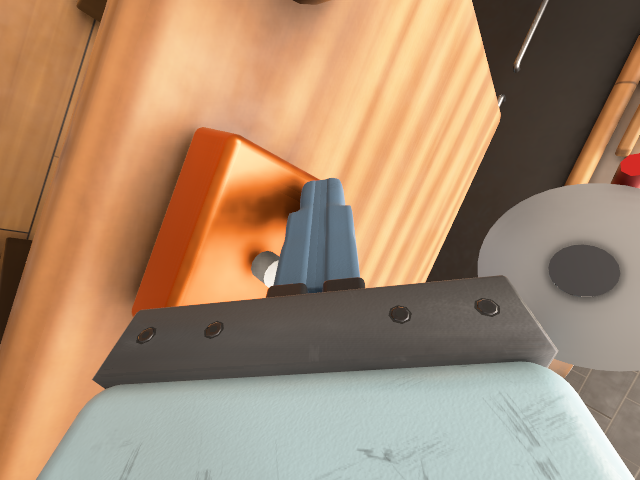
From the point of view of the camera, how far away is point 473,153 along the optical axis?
431 millimetres

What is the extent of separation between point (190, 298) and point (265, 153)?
0.248 feet

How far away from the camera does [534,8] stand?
842 mm

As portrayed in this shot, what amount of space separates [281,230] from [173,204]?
0.056 meters

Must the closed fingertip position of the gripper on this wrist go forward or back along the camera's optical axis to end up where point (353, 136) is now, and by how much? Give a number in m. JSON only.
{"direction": "forward", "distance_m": 0.084}

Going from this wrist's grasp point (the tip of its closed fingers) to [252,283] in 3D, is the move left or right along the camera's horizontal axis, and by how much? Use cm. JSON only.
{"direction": "left", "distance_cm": 4.0}

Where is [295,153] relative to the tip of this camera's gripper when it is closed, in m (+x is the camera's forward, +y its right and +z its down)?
(0.049, -0.021, -0.042)

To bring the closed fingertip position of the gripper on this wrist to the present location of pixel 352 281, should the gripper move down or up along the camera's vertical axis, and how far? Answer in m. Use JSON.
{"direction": "down", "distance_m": 0.033}

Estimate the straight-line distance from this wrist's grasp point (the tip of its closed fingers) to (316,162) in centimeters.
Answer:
7.7

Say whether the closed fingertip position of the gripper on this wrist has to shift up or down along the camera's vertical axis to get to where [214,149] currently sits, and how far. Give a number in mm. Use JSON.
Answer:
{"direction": "up", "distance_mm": 19}

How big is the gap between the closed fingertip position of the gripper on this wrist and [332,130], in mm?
93

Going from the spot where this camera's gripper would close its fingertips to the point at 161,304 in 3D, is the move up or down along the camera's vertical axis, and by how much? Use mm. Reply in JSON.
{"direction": "down", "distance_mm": 50}

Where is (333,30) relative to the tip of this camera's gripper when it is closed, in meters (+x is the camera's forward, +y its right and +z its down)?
(0.035, 0.006, -0.120)

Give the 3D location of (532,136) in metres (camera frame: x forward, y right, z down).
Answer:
(0.785, 0.600, -0.292)

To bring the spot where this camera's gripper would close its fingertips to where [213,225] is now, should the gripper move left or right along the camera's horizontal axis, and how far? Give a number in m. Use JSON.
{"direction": "left", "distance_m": 0.050}

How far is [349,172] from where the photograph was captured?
0.816 ft

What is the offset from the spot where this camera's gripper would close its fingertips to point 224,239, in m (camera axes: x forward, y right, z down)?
(-0.023, -0.048, 0.020)

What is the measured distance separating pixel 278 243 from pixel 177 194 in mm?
56

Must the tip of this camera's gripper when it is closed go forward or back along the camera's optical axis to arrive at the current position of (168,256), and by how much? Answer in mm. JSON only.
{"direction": "back", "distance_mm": 20}

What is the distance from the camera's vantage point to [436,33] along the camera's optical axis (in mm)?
264
